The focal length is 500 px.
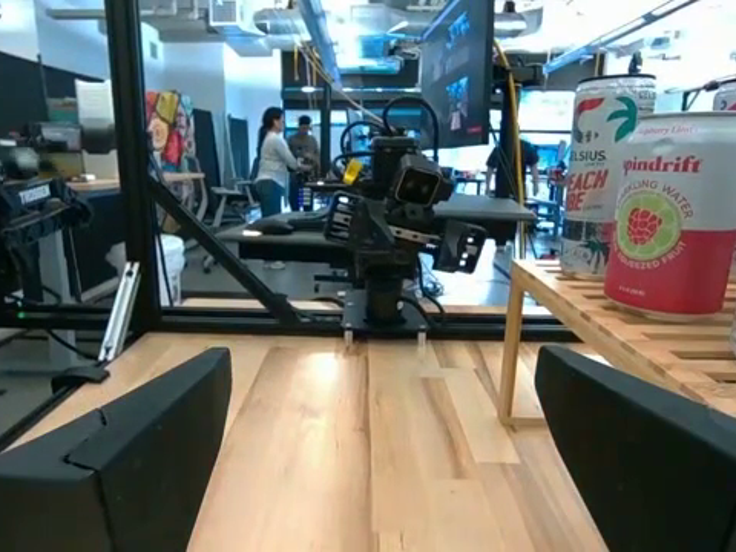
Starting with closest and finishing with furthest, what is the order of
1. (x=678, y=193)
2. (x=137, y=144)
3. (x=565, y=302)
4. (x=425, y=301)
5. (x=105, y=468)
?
(x=105, y=468) < (x=678, y=193) < (x=565, y=302) < (x=137, y=144) < (x=425, y=301)

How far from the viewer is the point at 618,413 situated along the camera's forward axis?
82 millimetres

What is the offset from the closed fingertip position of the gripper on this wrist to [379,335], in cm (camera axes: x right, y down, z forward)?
(1.1, 6.8, 62.2)

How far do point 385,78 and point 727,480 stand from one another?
5747mm

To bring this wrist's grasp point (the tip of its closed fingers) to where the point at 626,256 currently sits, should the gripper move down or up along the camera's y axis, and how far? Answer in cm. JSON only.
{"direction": "up", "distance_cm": 3.1}

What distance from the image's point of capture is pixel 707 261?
294 mm

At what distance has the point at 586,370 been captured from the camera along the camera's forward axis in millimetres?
92

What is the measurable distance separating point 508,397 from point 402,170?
271 millimetres

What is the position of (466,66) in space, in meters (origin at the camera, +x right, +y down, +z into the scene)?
(0.227, -0.483, 1.155)

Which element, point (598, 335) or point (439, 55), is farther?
point (439, 55)

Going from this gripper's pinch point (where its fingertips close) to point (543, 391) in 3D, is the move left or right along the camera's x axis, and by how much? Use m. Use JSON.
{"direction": "right", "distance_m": 0.033}

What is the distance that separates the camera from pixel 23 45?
370.0cm

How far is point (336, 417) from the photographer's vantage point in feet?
1.685

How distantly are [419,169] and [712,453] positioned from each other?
1.708ft

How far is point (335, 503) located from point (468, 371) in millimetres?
299

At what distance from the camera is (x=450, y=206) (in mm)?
1241

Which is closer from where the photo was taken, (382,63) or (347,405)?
(347,405)

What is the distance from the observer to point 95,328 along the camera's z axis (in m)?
0.740

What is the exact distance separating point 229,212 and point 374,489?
5.068 meters

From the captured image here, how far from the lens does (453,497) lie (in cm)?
39.7

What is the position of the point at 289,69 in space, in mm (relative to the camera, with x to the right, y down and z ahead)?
(-860, -2231, 5319)

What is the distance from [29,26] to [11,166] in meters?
4.245

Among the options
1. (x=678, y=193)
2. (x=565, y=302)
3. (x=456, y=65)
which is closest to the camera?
(x=678, y=193)

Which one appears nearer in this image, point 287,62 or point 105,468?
point 105,468

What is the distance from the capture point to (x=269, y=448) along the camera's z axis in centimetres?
45.3

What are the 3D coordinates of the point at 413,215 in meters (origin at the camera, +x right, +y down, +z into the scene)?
(0.051, -0.069, 0.573)

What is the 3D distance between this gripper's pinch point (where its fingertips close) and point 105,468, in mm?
63
